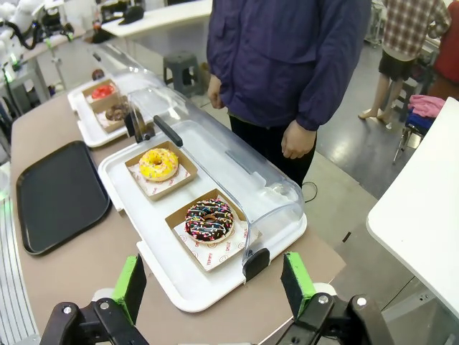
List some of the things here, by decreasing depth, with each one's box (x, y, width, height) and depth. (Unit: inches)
1. gray plastic stool: [164, 52, 40, 46], 100.0 in
2. black cap: [119, 6, 25, 19], 60.6 in
3. pink cloth: [409, 95, 36, 23], 60.5 in
4. cardboard box: [82, 79, 37, 27], 35.6 in
5. red donut: [91, 85, 24, 14], 34.3 in
6. cardboard box: [91, 94, 37, 39], 32.8 in
7. chocolate sprinkle donut: [105, 102, 24, 19], 30.3 in
8. white tray: [67, 73, 95, 74], 28.7 in
9. cardboard box: [125, 141, 72, 60], 24.3 in
10. yellow donut: [139, 148, 40, 34], 23.3 in
11. black tray: [16, 141, 94, 113], 22.8 in
12. chocolate sprinkle donut: [185, 199, 49, 44], 19.5 in
13. cardboard box: [165, 189, 83, 83], 18.5 in
14. white tray: [98, 120, 209, 193], 16.9 in
15. clear plastic cover: [128, 86, 176, 177], 14.4 in

